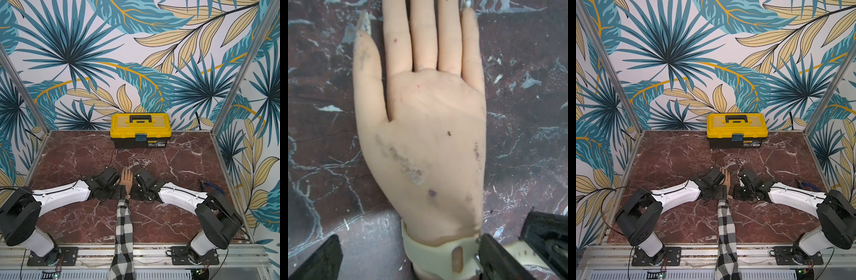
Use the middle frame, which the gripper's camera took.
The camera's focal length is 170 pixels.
planar TCP move to the watch at (x=432, y=259) (millimetres): 14 to the right, 11 down
